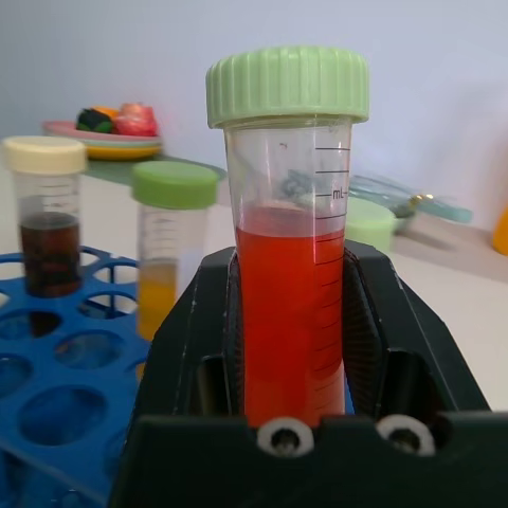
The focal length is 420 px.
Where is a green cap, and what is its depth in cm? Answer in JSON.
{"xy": [288, 79], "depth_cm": 7.2}
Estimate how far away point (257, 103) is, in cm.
7.4
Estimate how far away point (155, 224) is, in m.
0.163
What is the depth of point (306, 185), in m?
0.080
